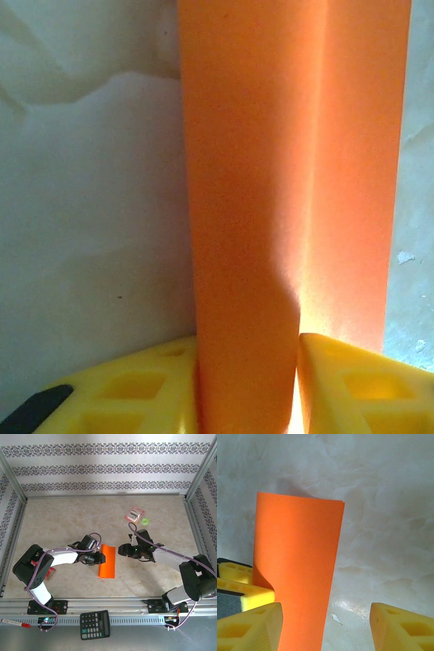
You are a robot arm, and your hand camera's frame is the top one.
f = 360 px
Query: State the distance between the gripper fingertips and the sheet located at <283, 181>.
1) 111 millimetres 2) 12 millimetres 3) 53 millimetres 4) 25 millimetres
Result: 3
